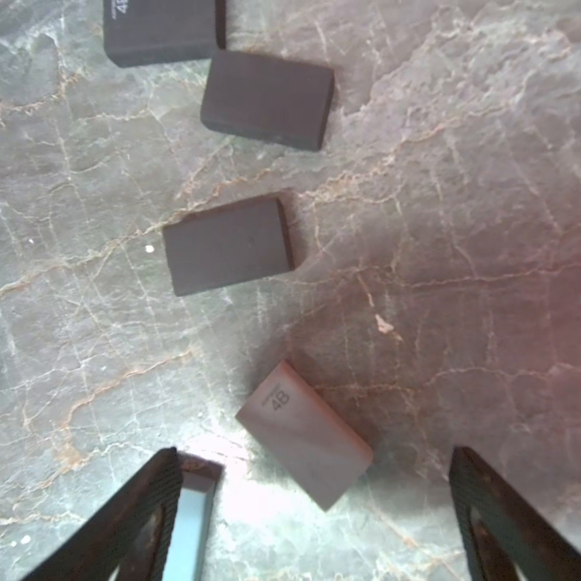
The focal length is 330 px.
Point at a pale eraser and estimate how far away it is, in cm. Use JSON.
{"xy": [286, 416], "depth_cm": 11.3}
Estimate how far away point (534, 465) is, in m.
0.112
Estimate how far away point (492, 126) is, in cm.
11.4
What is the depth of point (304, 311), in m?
0.122
